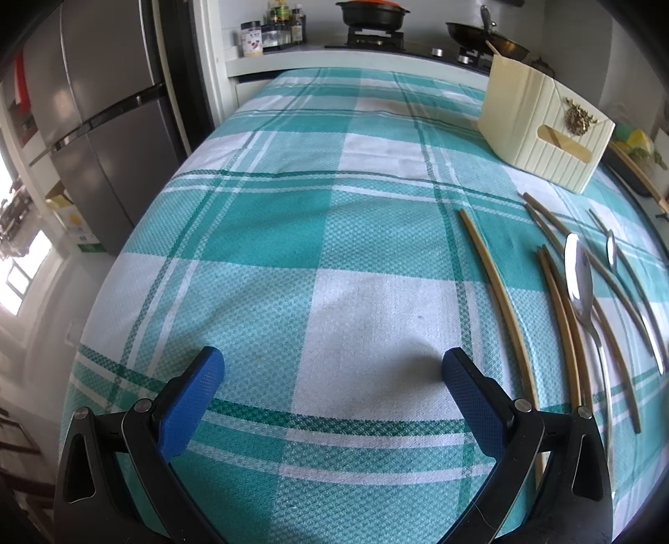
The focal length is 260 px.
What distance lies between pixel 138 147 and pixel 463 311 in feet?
3.08

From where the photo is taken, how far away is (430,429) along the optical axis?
3.54 inches

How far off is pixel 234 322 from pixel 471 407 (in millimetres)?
111

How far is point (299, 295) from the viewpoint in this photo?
0.13 metres

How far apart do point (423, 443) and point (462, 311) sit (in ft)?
0.23

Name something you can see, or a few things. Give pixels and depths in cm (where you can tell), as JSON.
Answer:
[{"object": "smaller spoon", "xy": [611, 248]}, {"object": "plaid tablecloth", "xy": [292, 218], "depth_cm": 16.1}, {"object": "shiny spoon", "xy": [578, 280]}]

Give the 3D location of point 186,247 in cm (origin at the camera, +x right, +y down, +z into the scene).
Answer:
(-9.5, -1.9, 14.8)

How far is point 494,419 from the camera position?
6.1 cm

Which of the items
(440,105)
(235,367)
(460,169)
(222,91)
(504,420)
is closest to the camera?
(504,420)

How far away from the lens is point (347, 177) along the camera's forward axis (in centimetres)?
18.8

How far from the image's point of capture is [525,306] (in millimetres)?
123

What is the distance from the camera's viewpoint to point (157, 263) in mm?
140

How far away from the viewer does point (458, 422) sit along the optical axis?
3.56 inches

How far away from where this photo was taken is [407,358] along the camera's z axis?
11.0 centimetres

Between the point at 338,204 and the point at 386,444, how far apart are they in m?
0.14

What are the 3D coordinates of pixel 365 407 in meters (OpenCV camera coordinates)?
(0.014, 0.054, 0.097)

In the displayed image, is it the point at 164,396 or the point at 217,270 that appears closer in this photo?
the point at 164,396

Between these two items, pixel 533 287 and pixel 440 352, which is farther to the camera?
pixel 533 287
